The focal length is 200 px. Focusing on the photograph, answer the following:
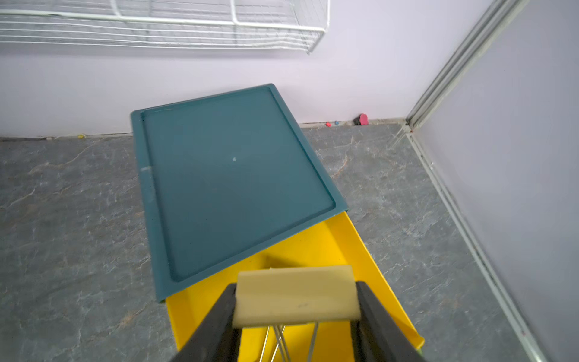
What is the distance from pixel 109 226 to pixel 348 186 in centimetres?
50.8

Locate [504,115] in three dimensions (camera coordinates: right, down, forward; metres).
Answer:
(0.470, -0.131, 0.446)

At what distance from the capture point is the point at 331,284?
0.290 feet

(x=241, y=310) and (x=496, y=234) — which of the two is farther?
(x=496, y=234)

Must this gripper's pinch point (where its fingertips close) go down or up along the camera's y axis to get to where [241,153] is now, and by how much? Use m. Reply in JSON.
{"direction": "up", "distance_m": 0.078}

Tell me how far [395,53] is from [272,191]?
1.616ft

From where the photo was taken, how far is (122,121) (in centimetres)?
47.6

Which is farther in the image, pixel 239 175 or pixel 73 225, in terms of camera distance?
pixel 73 225

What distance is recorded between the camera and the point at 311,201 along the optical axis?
0.717ft

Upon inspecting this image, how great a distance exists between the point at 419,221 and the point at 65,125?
83.9 cm

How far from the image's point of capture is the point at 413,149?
0.598 m

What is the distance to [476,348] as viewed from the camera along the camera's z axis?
0.371m

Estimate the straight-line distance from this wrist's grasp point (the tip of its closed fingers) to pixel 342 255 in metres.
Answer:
0.171

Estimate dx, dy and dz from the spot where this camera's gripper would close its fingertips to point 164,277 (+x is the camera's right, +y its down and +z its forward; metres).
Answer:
(-0.104, 0.025, 0.071)

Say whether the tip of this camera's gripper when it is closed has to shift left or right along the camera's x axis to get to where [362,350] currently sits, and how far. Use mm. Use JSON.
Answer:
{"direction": "right", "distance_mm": 25}

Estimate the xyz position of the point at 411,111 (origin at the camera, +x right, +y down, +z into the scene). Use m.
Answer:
(0.400, -0.209, 0.674)

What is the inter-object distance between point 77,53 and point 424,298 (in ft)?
2.540

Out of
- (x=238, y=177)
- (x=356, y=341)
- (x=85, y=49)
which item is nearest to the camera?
(x=356, y=341)

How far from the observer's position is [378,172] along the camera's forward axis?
21.21 inches

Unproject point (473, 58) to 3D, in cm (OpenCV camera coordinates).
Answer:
(44.5, -27.3, 49.4)

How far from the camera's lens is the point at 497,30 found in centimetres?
44.6

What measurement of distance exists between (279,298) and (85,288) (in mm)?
437

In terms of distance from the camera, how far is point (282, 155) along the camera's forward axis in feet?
0.799

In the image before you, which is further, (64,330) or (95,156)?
(95,156)

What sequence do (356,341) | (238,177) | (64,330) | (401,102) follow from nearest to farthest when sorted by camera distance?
(356,341), (238,177), (64,330), (401,102)

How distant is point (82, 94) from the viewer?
41.1 cm
